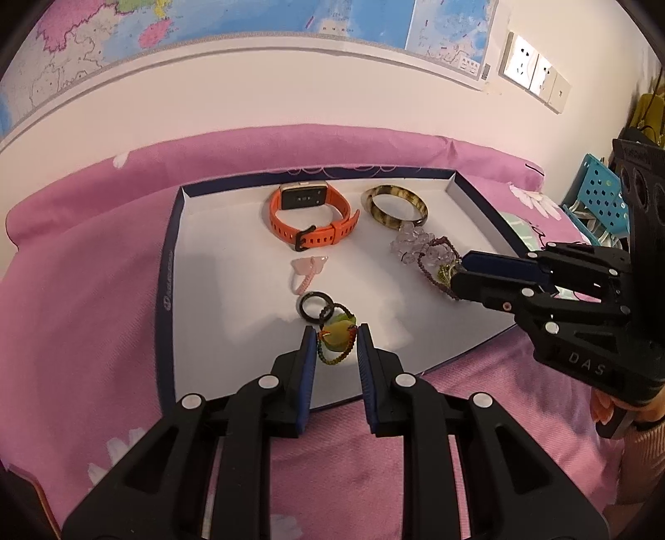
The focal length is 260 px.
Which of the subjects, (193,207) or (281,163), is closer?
(193,207)

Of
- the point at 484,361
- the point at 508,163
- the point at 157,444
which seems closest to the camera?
the point at 157,444

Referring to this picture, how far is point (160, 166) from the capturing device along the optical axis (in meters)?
0.215

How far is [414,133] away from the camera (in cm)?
30.5

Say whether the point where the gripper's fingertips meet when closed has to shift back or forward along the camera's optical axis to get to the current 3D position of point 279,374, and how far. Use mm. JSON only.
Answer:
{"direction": "back", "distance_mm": 44}

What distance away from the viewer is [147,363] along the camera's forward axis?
0.383ft

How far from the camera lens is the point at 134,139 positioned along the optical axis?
0.637ft

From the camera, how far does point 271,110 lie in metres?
0.238

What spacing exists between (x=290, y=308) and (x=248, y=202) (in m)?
0.111

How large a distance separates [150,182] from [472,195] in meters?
0.365

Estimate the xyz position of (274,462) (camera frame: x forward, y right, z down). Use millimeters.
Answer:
(100, -31, 99)

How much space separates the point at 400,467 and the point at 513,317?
154 mm

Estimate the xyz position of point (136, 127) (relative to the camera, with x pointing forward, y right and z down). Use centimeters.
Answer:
(18.6, -21.9, -15.6)

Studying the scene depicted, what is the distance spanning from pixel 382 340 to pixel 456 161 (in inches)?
12.47

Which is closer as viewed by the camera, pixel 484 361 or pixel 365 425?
pixel 365 425

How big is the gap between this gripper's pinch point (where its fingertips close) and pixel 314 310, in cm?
3.3

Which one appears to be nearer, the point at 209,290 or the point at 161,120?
the point at 209,290

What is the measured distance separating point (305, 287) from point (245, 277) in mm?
42

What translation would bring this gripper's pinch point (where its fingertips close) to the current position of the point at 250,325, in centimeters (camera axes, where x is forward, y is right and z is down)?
(1.6, -5.1, 0.0)

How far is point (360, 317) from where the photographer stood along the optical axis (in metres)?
0.162

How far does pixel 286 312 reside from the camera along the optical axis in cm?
15.6

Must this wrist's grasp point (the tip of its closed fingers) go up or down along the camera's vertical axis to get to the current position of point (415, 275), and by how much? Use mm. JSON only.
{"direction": "up", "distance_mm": 29}

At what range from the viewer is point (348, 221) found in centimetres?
19.4

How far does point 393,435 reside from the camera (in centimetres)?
6.7

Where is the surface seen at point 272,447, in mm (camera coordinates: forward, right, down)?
(105, -32, 92)

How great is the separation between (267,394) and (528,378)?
0.193 metres

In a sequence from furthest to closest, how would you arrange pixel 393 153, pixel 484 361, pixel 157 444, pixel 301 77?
pixel 393 153, pixel 301 77, pixel 484 361, pixel 157 444
